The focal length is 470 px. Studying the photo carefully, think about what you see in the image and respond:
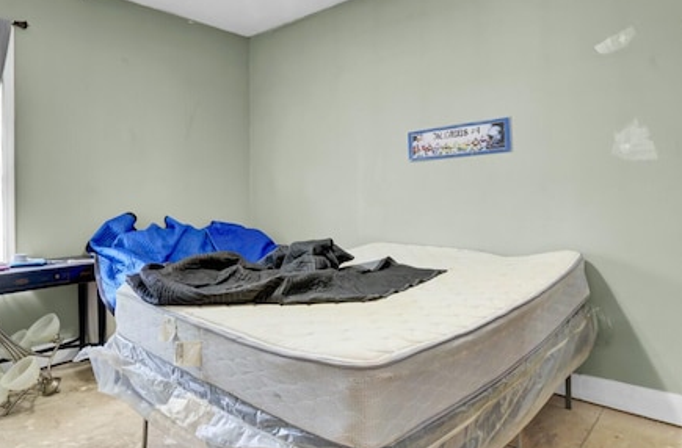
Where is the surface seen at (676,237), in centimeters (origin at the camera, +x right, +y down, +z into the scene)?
(163, 6, 237)

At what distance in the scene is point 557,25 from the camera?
265 cm

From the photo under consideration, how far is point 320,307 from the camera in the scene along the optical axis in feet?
5.62

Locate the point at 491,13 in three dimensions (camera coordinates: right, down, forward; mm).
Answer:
(903, -1276, 2864)

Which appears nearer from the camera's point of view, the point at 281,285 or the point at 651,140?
the point at 281,285

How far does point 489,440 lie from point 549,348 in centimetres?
64

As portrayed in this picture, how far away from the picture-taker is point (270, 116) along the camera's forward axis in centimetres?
410

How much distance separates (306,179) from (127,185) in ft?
4.55

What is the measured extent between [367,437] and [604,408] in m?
2.08

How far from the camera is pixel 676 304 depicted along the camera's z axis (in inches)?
94.5

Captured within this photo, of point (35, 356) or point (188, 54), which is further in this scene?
point (188, 54)

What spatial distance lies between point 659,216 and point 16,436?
330 centimetres

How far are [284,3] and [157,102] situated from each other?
4.08 ft

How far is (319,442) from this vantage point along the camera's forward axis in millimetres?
1199

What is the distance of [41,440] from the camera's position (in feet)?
6.95

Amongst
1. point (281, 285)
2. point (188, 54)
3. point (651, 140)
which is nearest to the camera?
point (281, 285)

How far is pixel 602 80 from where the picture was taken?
2.53 metres

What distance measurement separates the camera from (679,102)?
234 cm

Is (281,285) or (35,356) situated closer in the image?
(281,285)

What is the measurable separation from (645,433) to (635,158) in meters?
1.34

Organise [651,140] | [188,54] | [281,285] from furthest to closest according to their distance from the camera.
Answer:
[188,54], [651,140], [281,285]

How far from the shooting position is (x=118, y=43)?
3344 millimetres

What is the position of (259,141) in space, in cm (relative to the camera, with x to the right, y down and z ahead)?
(-75, -75, 419)
